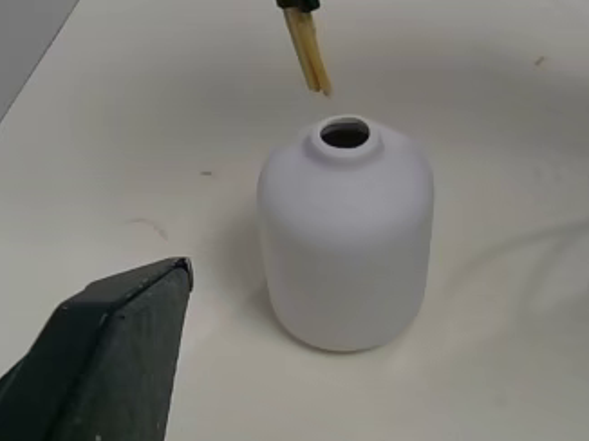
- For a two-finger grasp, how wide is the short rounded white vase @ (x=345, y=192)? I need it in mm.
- Somewhere near 64 millimeters.
